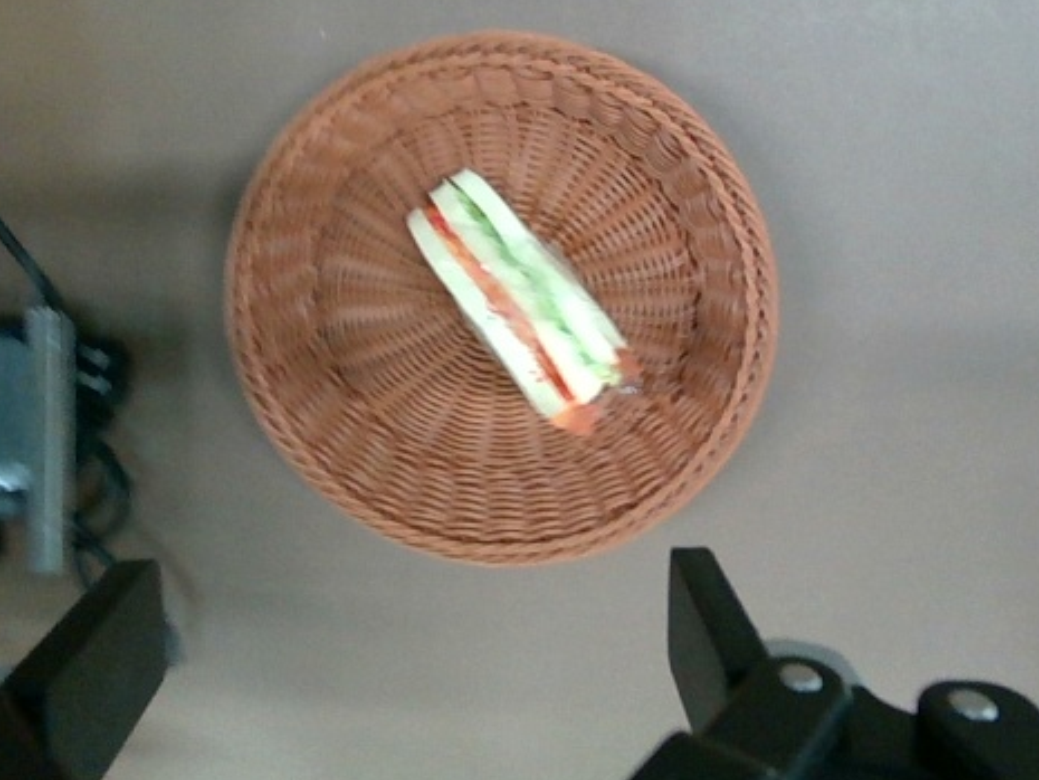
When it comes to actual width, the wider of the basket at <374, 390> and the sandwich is the basket.
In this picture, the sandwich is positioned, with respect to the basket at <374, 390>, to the right.
